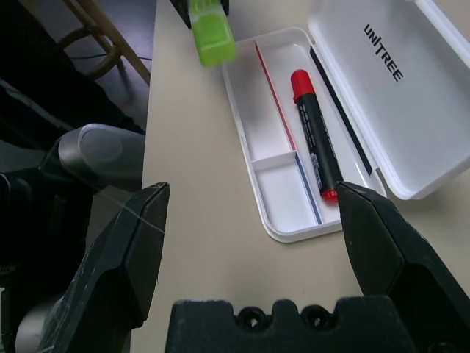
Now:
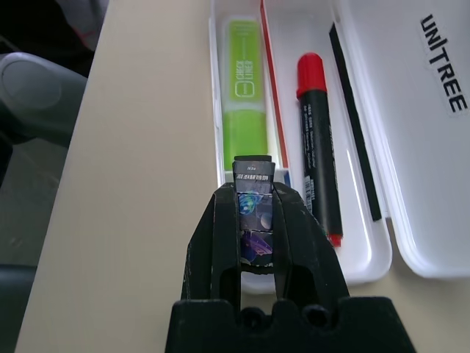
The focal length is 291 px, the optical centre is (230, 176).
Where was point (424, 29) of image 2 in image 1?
[367, 33]
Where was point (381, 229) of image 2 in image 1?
[375, 178]
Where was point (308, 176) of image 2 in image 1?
[312, 153]
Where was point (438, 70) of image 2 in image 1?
[382, 58]
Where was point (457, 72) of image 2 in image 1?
[392, 56]
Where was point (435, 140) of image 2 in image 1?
[392, 104]
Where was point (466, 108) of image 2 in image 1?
[403, 77]
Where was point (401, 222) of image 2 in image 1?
[387, 168]
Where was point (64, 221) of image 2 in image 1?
hidden
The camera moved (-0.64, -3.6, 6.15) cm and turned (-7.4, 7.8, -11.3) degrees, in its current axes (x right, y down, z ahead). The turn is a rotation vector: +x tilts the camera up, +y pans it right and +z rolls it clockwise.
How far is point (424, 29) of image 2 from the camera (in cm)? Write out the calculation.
In image 1: (367, 33)
Lens distortion: small
Corrected for the turn = (367, 33) rotated by (7.4, -7.8, 11.3) degrees = (357, 21)
Shift in x = 357 - 424 = -67 px
Pixels from centre = 357 - 230 = 127 px
Depth = (focal length × move right - pixels from centre × move ahead) / shift = (291 × (-0.64) - 127 × 6.15) / (-67) = (-186.24 - 781.05) / (-67) = -967.29 / (-67) = 14.4 cm
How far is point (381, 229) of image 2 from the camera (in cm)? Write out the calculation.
In image 1: (375, 178)
Lens distortion: small
Corrected for the turn = (375, 178) rotated by (7.4, -7.8, 11.3) degrees = (329, 165)
Shift in y = 165 - 229 = -64 px
Pixels from centre = 165 - 176 = -11 px
Depth = (focal length × move down - pixels from centre × move ahead) / shift = (291 × (-3.6) - (-11) × 6.15) / (-64) = (-1047.6 - (-67.65)) / (-64) = -979.95 / (-64) = 15.3 cm
